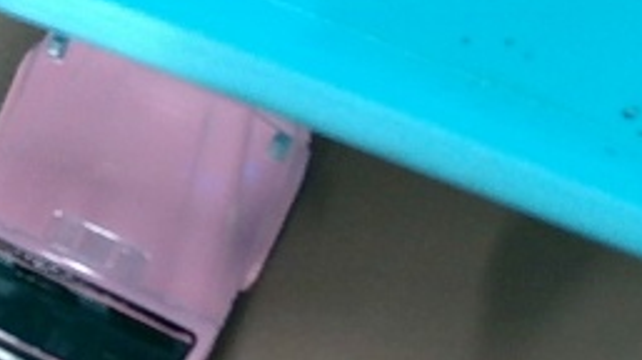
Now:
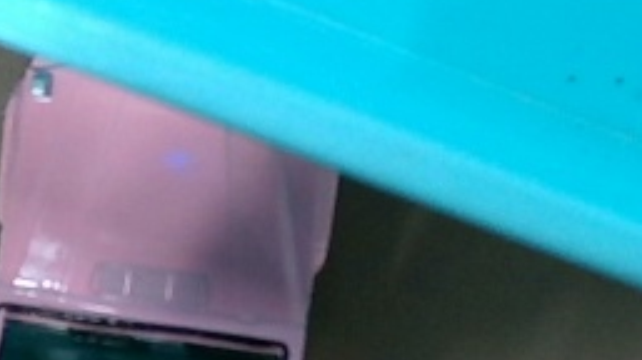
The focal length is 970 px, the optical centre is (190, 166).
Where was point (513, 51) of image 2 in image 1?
[415, 18]
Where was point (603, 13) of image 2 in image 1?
out of view
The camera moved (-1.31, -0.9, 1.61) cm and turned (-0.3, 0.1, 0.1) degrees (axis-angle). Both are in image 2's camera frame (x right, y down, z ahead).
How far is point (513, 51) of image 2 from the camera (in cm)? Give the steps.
Same point in image 1: (415, 18)
Lens distortion: small
Corrected for the turn = (415, 18) rotated by (0.3, -0.1, -0.1) degrees = (413, 12)
Parallax in x = 413 - 513 = -100 px
Pixels from centre = 413 - 190 = 223 px
Depth = (focal length · move right - pixels from centre · move ahead) / parallax = (970 · (-1.31) - 223 · 1.61) / (-100) = (-1270.7 - 359.03) / (-100) = -1629.73 / (-100) = 16.3 cm
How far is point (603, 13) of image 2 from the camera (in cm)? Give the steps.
Same point in image 1: out of view, so can't triangulate
Depth ≈ 16.2 cm
